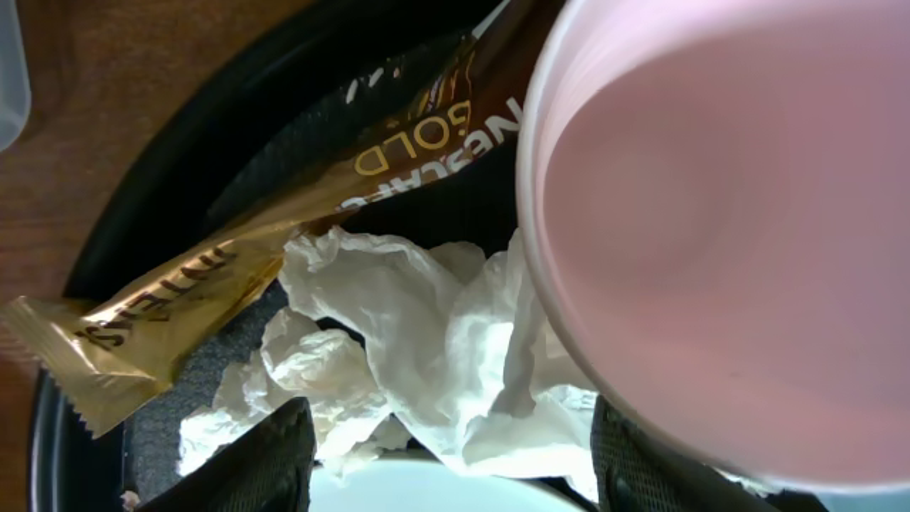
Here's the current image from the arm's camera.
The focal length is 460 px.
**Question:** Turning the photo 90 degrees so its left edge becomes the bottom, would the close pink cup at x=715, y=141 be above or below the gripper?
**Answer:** above

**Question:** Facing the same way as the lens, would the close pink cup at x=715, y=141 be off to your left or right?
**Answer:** right

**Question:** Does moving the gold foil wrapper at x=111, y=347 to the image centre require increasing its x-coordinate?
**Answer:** yes

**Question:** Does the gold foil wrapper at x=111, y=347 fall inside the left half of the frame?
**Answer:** yes

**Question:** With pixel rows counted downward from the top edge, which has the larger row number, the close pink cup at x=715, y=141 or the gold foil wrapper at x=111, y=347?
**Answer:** the gold foil wrapper

